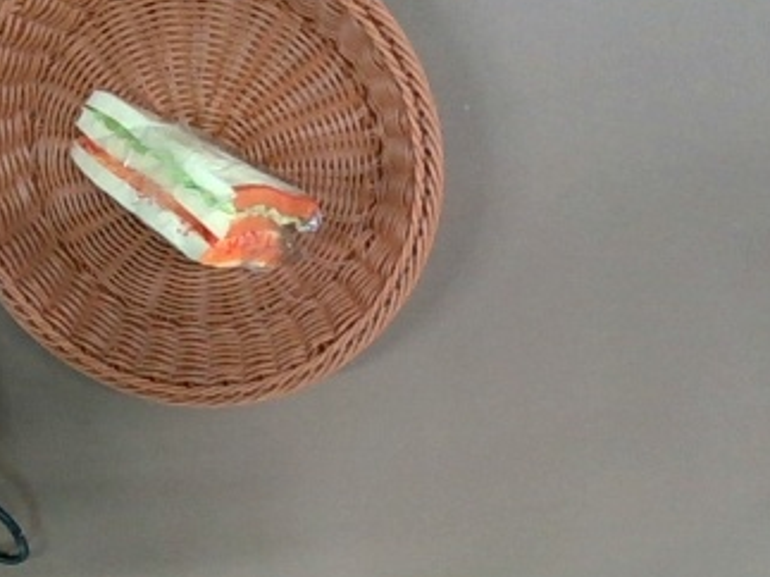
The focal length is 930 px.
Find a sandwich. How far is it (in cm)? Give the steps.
Position in the image: (194, 184)
Edges: (162, 236), (212, 143)
Size in the image = √((212 - 162)² + (236 - 143)²) = 106 px
True size ≈ 6.0 cm
Depth = focal length · true size / size in the image = 930 · 6.0 / 106 = 52.6 cm
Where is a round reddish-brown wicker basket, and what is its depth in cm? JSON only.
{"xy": [289, 22], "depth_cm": 55.3}
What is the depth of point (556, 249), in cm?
60.1
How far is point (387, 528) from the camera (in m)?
0.677
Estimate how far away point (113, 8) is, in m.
0.556
